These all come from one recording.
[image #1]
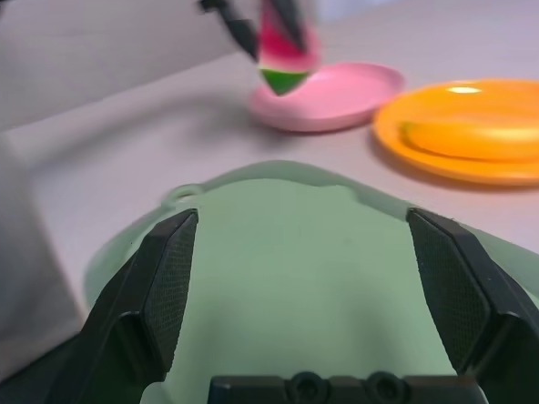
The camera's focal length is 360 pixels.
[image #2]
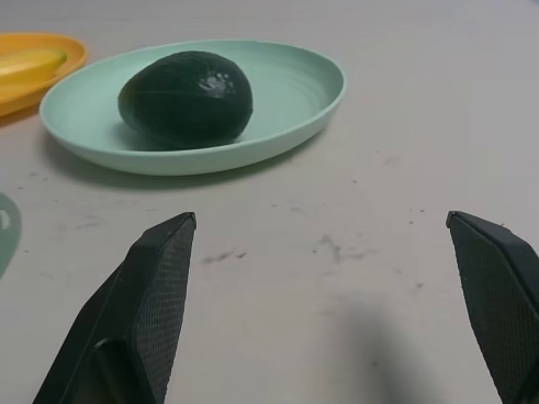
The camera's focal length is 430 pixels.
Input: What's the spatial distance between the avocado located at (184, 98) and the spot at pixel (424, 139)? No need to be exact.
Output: 139 mm.
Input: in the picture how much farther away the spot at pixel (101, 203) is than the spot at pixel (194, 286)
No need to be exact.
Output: 46 mm.
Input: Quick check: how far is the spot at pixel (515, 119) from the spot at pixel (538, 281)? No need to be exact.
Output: 218 mm.
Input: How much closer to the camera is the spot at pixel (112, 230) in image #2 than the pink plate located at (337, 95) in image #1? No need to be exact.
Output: 234 mm.
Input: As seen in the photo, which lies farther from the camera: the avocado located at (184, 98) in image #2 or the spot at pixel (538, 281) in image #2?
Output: The avocado located at (184, 98) in image #2.
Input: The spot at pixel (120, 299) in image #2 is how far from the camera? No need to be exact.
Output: 88 mm.
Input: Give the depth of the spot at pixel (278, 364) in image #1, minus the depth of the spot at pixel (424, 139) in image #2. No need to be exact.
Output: -75 mm.
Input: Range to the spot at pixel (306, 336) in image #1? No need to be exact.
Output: 187 mm.
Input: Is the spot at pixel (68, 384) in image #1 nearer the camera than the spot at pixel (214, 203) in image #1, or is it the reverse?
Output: The spot at pixel (68, 384) in image #1.
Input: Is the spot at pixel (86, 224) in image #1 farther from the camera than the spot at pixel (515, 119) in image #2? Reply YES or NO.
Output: YES.
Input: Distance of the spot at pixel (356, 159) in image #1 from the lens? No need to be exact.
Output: 322 mm.
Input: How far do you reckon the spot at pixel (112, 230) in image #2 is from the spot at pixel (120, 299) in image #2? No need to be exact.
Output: 121 mm.
